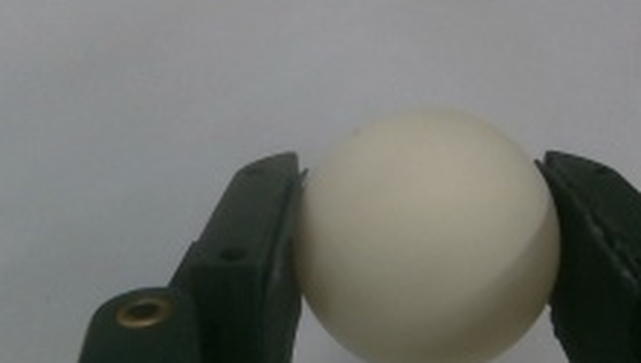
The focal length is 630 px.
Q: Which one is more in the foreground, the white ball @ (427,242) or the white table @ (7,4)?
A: white ball
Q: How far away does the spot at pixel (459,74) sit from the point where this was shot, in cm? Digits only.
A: 21.9
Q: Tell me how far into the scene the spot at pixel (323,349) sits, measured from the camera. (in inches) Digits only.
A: 6.4
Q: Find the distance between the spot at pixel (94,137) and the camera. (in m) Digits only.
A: 0.186
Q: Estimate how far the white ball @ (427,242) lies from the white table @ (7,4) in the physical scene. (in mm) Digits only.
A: 186
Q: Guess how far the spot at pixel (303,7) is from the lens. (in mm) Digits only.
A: 225
